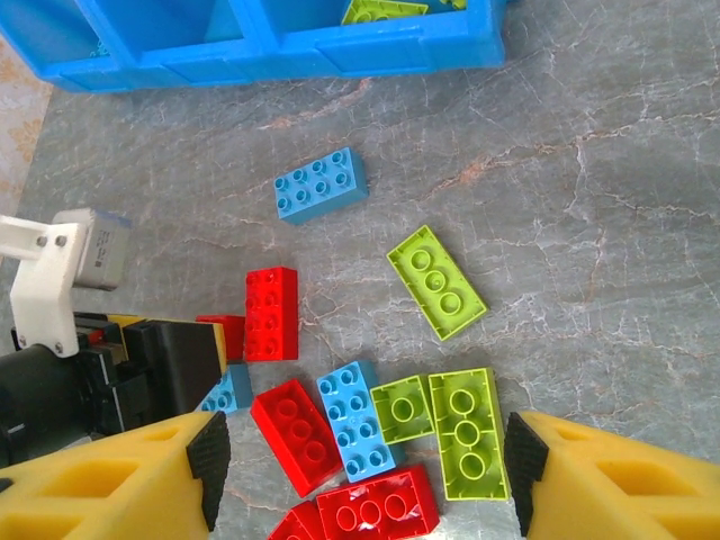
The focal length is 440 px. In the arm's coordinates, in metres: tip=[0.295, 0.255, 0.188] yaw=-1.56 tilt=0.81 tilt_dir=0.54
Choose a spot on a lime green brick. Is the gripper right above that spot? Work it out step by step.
Lime green brick: pixel (437, 282)
Spot straight below the gripper: (514, 391)
Error right in the image ≈ -0.038 m
Error up in the image ≈ 0.062 m
Image right, in the arm's axes = (cos(yaw), sin(yaw)) = (cos(-1.56), sin(-1.56)) = (0.011, -1.000)
Image up, in the arm's axes = (-sin(yaw), cos(yaw)) = (1.000, 0.011)
Move = error right × image right + error up × image up = -0.038 × (0.011, -1.000) + 0.062 × (1.000, 0.011) = (0.062, 0.039) m
New position = tip + move = (0.295, 0.255) + (0.062, 0.039) = (0.357, 0.294) m
Length of the move = √(0.062² + 0.039²) = 0.073 m
Lined up (within 0.02 m)? 0.073 ≥ 0.02, so no
